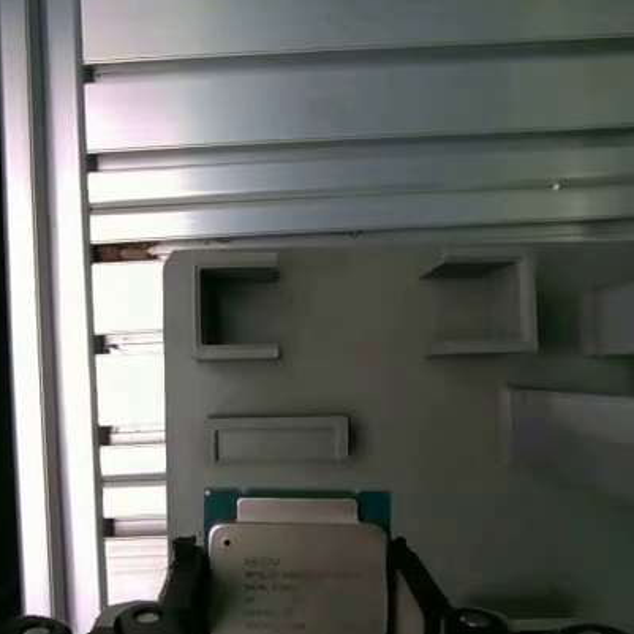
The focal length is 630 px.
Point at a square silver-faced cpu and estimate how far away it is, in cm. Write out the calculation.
Position in the image: (298, 566)
Edge pixels: (212, 600), (386, 600)
Span in the image = 386 − 212 = 174 px
Real span ≈ 4.1 cm
Distance = focal length × real span ÷ span in the image = 630 × 4.1 ÷ 174 = 14.8 cm
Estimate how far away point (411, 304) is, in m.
0.261
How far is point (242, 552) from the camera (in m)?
0.148
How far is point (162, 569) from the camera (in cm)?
26.8
